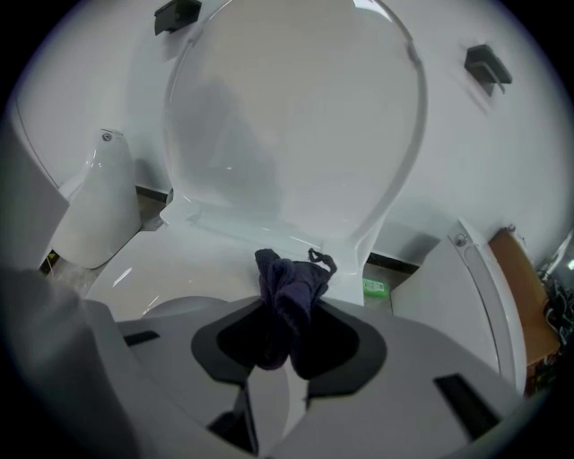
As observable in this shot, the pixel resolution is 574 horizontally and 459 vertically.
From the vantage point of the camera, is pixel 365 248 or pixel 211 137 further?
pixel 365 248

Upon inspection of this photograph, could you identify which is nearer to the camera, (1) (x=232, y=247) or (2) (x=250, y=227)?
(1) (x=232, y=247)

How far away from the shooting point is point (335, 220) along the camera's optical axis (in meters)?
0.181

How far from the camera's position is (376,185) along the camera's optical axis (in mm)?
145

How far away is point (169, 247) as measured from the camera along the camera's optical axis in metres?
0.144

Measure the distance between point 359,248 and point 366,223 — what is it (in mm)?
39

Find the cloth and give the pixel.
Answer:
(290,306)

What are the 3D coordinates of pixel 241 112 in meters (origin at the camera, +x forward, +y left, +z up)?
(0.130, 0.059, 0.145)

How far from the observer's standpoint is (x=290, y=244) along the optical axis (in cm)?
19.0

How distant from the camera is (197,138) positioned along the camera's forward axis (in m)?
0.148

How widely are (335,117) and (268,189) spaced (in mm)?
120

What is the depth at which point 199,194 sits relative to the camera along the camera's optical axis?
0.636 feet

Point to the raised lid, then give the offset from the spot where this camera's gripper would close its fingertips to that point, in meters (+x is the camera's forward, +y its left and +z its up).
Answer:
(297, 116), offset (0.021, -0.016, 0.182)

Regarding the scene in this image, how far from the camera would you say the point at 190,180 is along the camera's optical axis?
0.597 ft

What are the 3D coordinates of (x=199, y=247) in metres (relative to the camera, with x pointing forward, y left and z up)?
(0.154, 0.115, -0.022)

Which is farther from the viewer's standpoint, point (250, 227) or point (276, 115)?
point (250, 227)

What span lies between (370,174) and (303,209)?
0.096m

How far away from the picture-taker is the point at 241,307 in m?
0.080

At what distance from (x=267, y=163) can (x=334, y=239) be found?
5.53 inches
